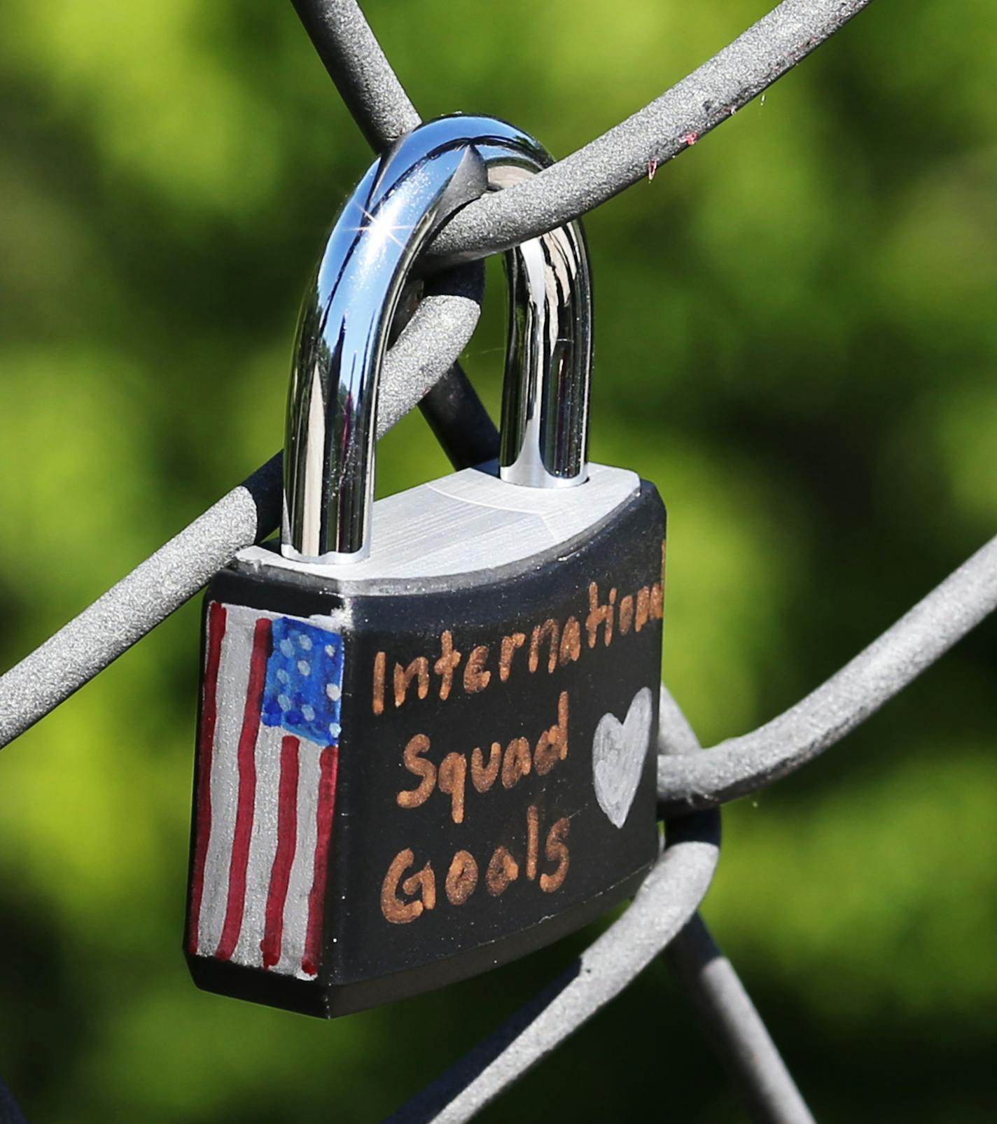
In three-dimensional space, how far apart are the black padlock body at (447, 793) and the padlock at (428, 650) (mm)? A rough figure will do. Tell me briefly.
Approximately 15 mm.
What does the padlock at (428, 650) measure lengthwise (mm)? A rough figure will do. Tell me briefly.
Maybe 79 mm.
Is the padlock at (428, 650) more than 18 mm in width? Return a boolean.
True
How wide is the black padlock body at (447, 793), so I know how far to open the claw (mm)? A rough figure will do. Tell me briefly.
48 mm wide.
